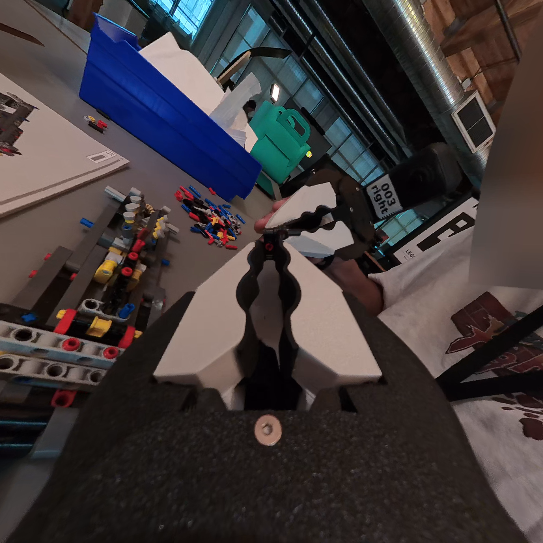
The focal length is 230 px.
> Is the spot at pixel <142, 43> or the spot at pixel <443, 151> the nearer one?
[a] the spot at pixel <443, 151> [b] the spot at pixel <142, 43>
a
> Estimate the distance between the camera and the spot at pixel <215, 152>.
[a] 0.120 meters [b] 0.402 meters [c] 0.220 meters
b
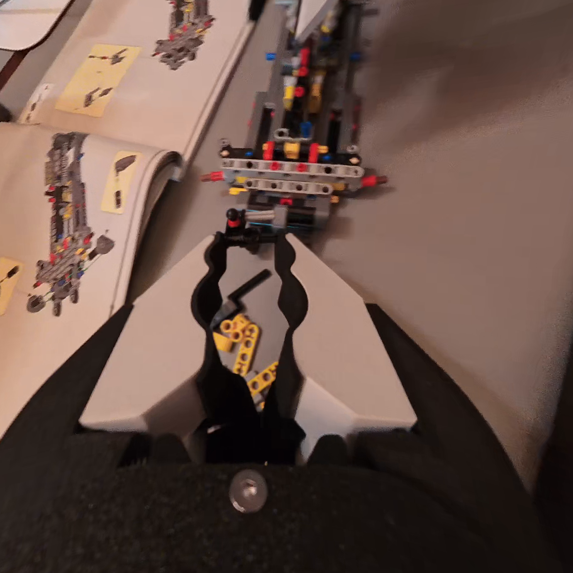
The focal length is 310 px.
> Is the spot at pixel <458, 316> or the spot at pixel <128, 57> the nearer one?
[a] the spot at pixel <458, 316> [b] the spot at pixel <128, 57>
a
> Estimate the distance between the camera and the spot at pixel <416, 93>.
[a] 0.220 meters [b] 0.105 meters [c] 0.050 meters [d] 0.024 meters
a
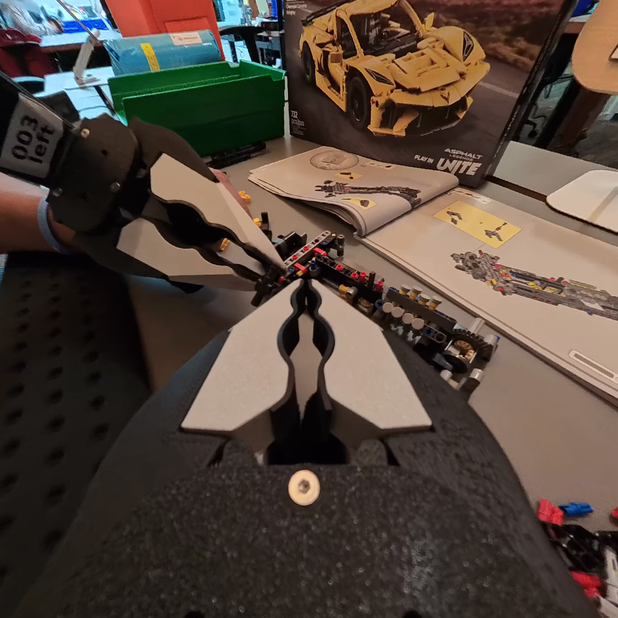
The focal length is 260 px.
> Is the spot at pixel <366, 410> or the spot at pixel <303, 536> the nearer one?
[a] the spot at pixel <366, 410> [b] the spot at pixel <303, 536>
b
> Estimate the distance between the camera and the spot at pixel <397, 40>.
[a] 0.337 meters [b] 0.154 meters
a
